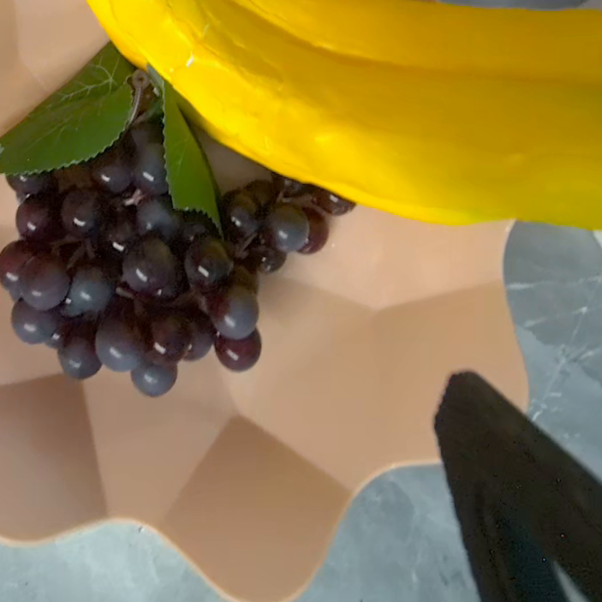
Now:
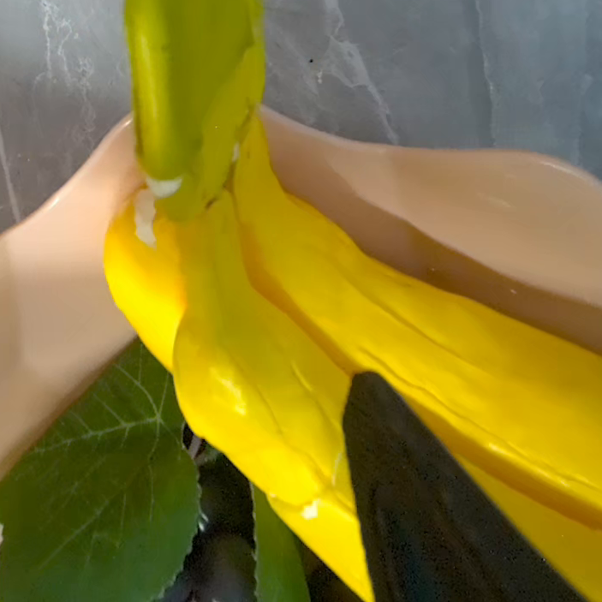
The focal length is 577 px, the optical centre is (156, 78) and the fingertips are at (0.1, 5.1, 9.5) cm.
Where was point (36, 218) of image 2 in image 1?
out of view
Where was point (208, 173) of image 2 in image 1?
out of view
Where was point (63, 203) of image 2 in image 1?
out of view
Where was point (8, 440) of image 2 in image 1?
[8, 112]
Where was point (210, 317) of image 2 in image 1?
out of view
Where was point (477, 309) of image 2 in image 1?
out of view
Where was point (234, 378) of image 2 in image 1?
out of view
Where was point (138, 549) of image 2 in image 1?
[90, 130]
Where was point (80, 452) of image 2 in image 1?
[57, 105]
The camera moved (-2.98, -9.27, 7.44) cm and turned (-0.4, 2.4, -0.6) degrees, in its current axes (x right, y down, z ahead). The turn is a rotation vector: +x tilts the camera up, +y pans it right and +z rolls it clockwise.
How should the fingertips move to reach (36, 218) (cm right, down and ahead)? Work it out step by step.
Match in image 1: out of view, so can't triangulate
Estimated depth ≈ 15.5 cm
Right of the camera ≈ -3.2 cm
Down from the camera ≈ 3.5 cm
Offset = (right, down, depth) - fingertips = (-3.2, 3.5, 15.5) - (0.1, 5.1, 9.5) = (-3.3, -1.6, 6.0) cm
Between the fingers? no
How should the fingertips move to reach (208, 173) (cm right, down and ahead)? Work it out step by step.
Match in image 1: out of view, so can't triangulate
Estimated depth ≈ 9.6 cm
Right of the camera = (x - centre x) * depth / focal length = (208 - 156) * 9.6 / 577 = 0.9 cm
Down from the camera = (y - centre y) * depth / focal length = (173 - 78) * 9.6 / 577 = 1.6 cm
Offset = (right, down, depth) - fingertips = (0.9, 1.6, 9.6) - (0.1, 5.1, 9.5) = (0.8, -3.5, 0.1) cm
Between the fingers? no
